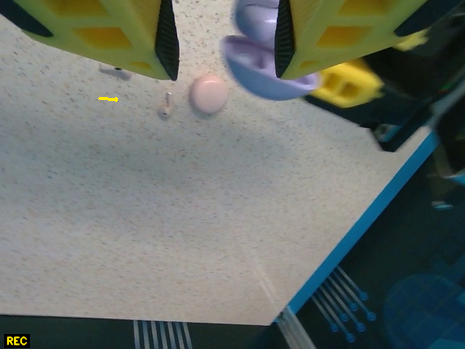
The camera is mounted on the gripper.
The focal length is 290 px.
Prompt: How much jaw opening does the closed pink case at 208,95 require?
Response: 1.9 in

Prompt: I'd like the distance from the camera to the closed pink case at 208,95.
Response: 14.1 in

